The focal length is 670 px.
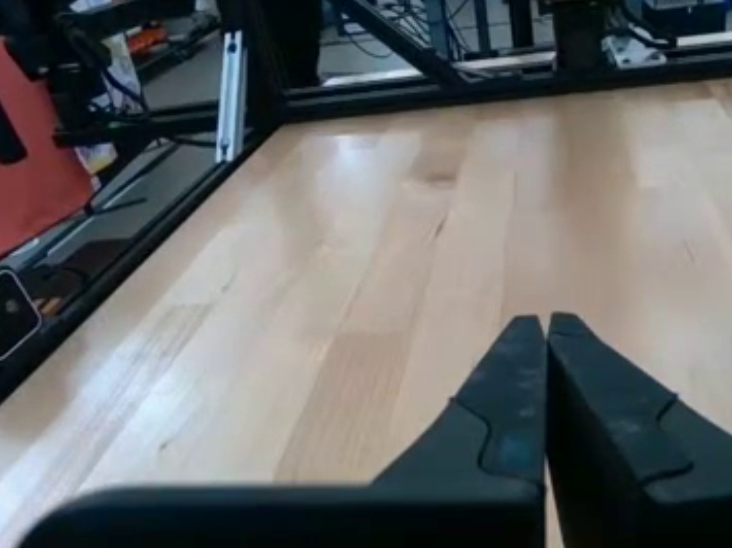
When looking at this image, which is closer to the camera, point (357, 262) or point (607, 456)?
point (607, 456)

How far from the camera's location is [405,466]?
0.208 ft

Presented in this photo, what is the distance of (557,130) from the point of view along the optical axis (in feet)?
1.989

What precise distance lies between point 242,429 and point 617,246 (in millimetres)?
247

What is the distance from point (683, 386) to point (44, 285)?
447 millimetres

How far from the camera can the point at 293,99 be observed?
834 mm

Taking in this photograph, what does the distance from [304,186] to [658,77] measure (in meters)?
0.391

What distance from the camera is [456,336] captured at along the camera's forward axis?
0.370 metres

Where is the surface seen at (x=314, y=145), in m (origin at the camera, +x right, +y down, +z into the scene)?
(-0.050, -0.133, 0.703)

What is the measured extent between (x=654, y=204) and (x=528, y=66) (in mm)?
355

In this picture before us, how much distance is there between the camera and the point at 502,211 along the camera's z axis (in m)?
0.485

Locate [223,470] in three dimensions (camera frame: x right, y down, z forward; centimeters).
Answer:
(-6.3, 9.0, 32.4)

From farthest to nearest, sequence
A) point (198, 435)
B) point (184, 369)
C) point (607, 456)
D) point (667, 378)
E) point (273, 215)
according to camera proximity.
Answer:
point (273, 215), point (184, 369), point (198, 435), point (667, 378), point (607, 456)

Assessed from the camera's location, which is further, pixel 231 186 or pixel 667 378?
pixel 231 186

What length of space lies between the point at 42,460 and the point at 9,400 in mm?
71

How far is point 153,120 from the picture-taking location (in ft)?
2.890

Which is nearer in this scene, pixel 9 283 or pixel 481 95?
pixel 9 283

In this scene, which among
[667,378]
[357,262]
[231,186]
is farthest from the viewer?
[231,186]

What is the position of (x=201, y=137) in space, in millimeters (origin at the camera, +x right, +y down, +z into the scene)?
(-194, -166, 839)

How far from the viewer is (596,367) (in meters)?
0.082

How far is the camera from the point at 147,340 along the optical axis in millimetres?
437

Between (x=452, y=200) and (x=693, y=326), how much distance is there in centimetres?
22.8

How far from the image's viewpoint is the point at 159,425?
0.363 metres
